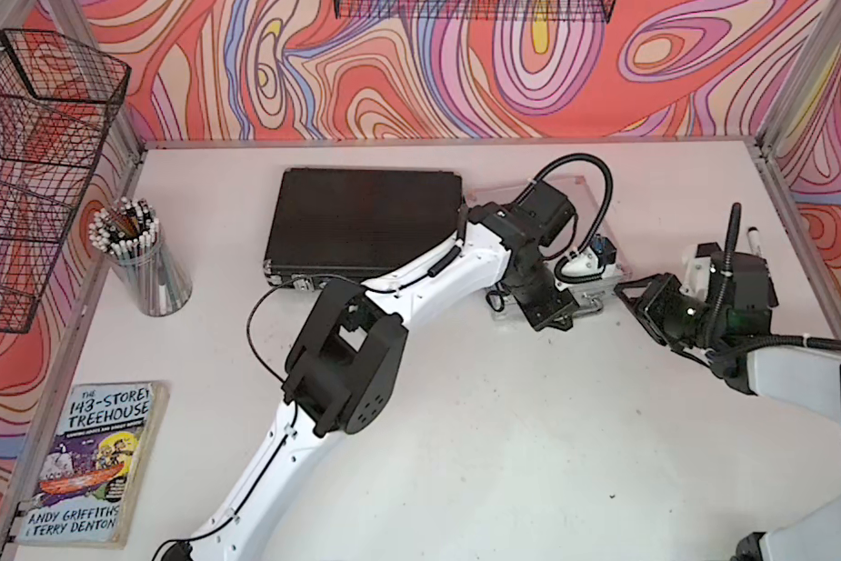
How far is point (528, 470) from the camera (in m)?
0.86
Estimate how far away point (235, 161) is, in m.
1.25
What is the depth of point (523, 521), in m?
0.82
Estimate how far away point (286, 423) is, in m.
0.63
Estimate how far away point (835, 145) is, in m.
1.08
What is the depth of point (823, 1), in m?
1.05
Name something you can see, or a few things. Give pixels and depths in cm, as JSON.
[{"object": "clear plastic pencil jar", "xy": [125, 227], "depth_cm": 91.1}, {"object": "treehouse children's book", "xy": [102, 455], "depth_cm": 83.9}]
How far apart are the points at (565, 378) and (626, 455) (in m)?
0.12
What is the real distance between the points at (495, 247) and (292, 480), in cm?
30.5
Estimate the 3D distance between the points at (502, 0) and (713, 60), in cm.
38.7
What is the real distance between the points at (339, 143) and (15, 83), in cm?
53.6
